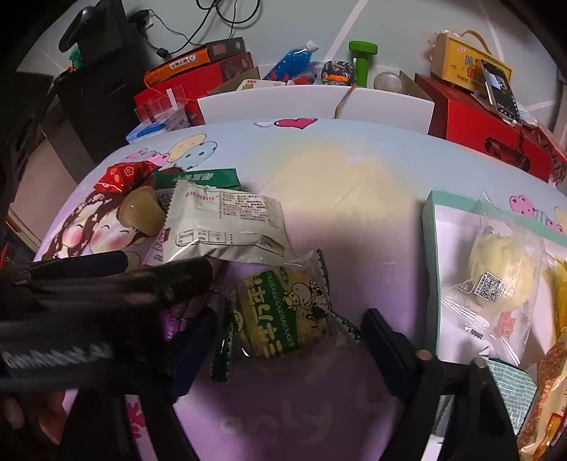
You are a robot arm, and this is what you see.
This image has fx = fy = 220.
Answer this for the image: the point at <179, 254> closer to the camera than the point at <173, 278>? True or false?

false

How far from the camera would you say the green cookie packet at <284, 312> is?

10.8 centimeters

closer to camera: the point at <286, 77> or the teal-rimmed tray at <431, 248>?

the teal-rimmed tray at <431, 248>

Now find how far the green cookie packet at <284, 312> is from the teal-rimmed tray at <431, 248>.

10.0 centimeters

Need to know the nearer one: the point at <299, 109> or the point at <301, 357>.

the point at <301, 357>

Depth estimate for the point at <420, 321>, please.

11.1 centimeters

Camera-to-point at <160, 145> range?

29.2 centimeters

Measure the straight-line distance from the point at <179, 254> to the point at <420, 321>.

14.6 centimeters

